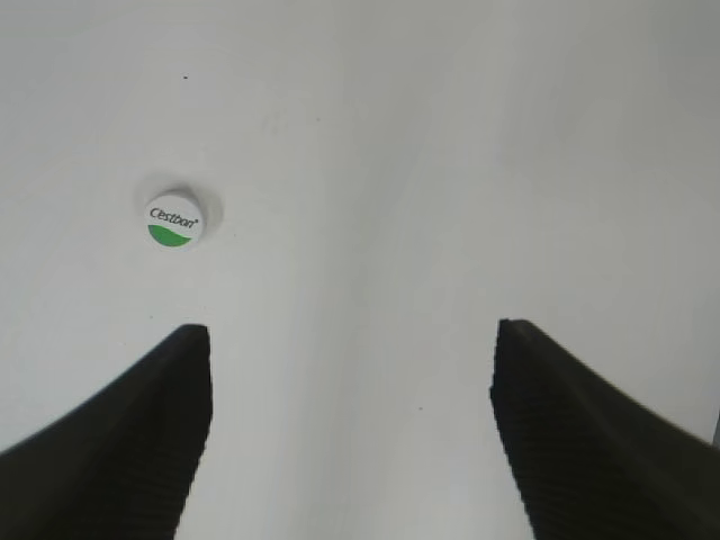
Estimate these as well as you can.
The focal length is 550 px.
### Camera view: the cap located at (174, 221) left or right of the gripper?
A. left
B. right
A. left

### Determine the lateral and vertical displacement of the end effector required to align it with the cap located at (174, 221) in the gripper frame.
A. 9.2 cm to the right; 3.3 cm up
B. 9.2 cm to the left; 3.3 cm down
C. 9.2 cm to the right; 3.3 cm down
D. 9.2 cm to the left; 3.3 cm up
B. 9.2 cm to the left; 3.3 cm down

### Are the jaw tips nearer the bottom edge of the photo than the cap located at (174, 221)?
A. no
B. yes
B. yes

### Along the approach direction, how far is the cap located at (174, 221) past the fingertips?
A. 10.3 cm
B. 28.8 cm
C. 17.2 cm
C. 17.2 cm

